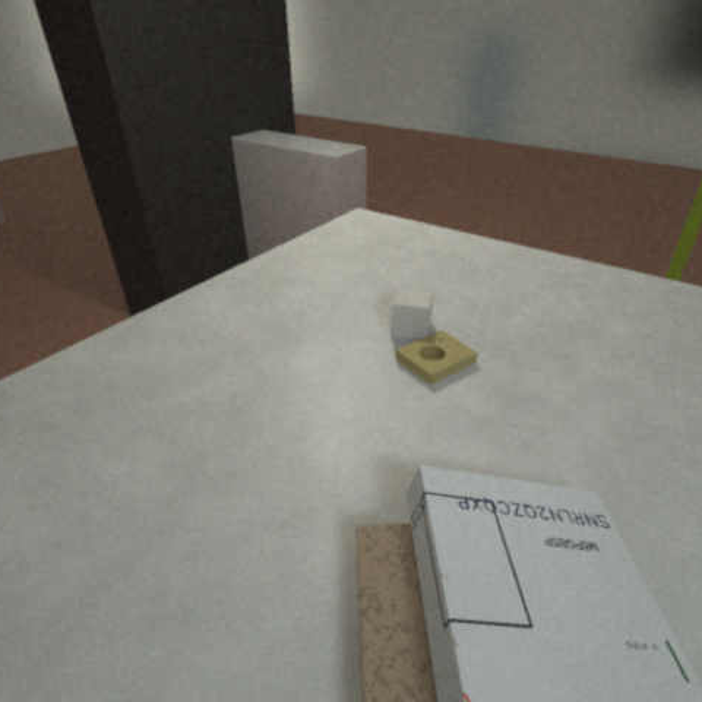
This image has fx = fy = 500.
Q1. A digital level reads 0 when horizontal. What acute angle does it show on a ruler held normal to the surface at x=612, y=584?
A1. approx. 74 degrees

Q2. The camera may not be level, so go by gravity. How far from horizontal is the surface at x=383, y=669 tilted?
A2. approx. 0 degrees

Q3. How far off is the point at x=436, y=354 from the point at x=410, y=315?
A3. approx. 2.0 inches

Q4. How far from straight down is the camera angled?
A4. approx. 55 degrees

